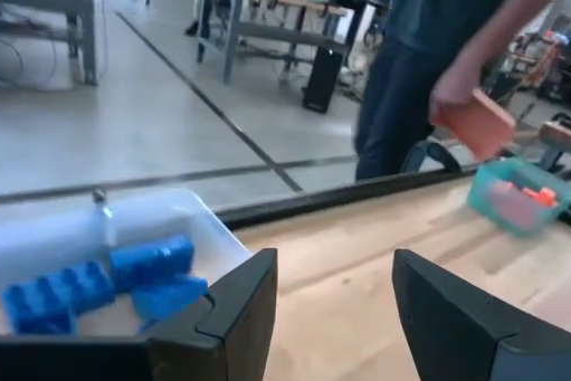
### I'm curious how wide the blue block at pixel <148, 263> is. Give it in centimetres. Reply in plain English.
The width of the blue block at pixel <148, 263> is 3.0 centimetres.

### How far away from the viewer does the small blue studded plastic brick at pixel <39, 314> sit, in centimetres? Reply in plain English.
Seen from the camera, the small blue studded plastic brick at pixel <39, 314> lies at a depth of 22.3 centimetres.

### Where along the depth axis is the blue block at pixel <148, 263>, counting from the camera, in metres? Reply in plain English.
Seen from the camera, the blue block at pixel <148, 263> lies at a depth of 0.280 metres.

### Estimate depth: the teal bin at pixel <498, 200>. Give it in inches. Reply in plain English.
The camera sees the teal bin at pixel <498, 200> at a depth of 23.4 inches.

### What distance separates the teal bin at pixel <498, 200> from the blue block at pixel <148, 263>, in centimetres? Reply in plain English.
Straight-line distance, the teal bin at pixel <498, 200> to the blue block at pixel <148, 263>: 54.1 centimetres.

